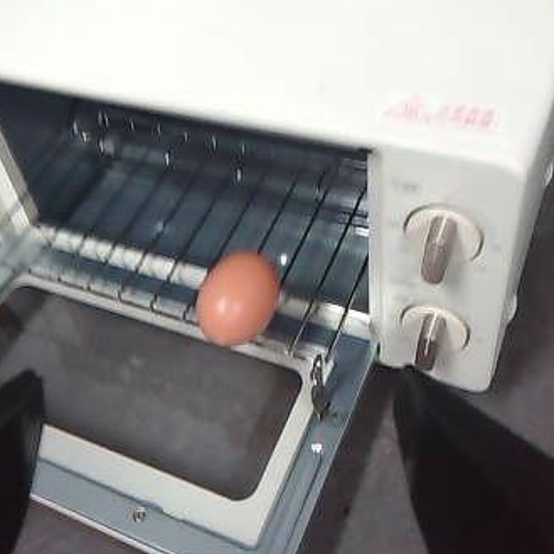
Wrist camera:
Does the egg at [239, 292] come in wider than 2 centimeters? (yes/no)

Yes

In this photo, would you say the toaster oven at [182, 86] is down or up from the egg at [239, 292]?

up

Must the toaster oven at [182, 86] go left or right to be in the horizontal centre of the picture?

right

